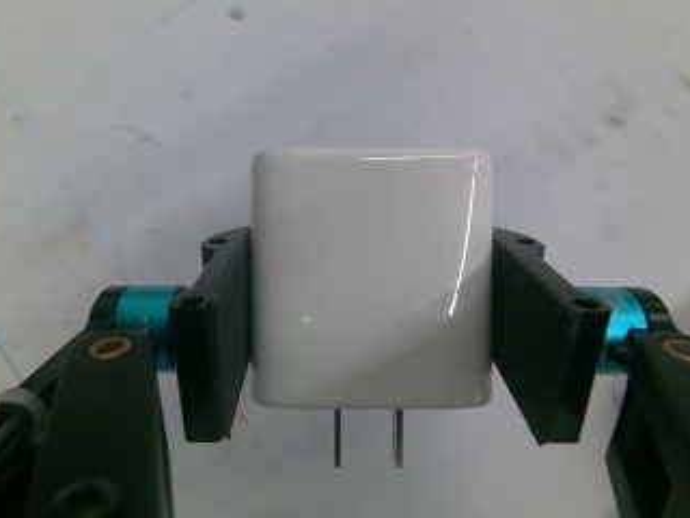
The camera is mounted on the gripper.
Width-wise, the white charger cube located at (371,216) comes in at 48 millimetres.
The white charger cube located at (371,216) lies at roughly 93 millimetres from the camera.
